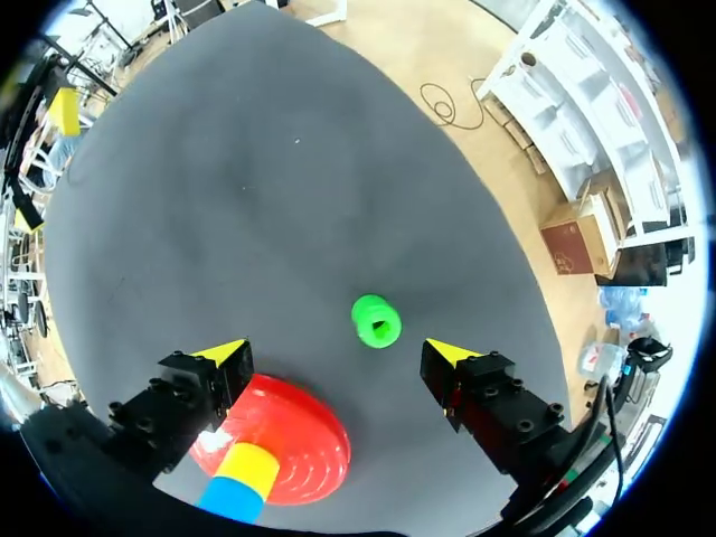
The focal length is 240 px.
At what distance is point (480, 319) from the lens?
176 millimetres

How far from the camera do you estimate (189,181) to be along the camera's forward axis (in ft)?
0.59

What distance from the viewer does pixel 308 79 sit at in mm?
183

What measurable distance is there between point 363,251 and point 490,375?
130 mm

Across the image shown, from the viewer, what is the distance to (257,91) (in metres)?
0.18

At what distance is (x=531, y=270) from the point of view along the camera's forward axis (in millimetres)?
177

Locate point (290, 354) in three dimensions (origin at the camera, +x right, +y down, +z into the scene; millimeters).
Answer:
(-43, 74, 175)

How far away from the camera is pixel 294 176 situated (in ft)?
0.59

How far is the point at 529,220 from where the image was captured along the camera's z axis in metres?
0.94

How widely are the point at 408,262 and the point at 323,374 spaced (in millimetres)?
112

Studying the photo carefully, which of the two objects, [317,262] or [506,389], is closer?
[506,389]

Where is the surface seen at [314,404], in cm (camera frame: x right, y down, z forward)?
(-2.5, 11.8, 16.9)

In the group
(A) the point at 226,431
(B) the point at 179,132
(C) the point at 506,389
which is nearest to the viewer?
(C) the point at 506,389

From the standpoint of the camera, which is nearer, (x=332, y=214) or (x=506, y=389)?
(x=506, y=389)

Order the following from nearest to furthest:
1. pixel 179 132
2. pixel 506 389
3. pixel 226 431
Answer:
pixel 506 389 < pixel 226 431 < pixel 179 132

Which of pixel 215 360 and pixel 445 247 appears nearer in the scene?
pixel 215 360

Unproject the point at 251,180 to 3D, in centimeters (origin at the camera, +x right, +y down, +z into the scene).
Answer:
(-7.9, -6.8, 18.0)

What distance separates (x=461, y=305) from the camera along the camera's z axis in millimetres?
177

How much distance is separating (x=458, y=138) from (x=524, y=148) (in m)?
0.44

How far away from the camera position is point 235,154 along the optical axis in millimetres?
181

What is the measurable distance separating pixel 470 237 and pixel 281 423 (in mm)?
216

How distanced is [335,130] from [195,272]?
0.567ft

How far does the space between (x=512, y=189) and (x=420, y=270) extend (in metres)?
1.17
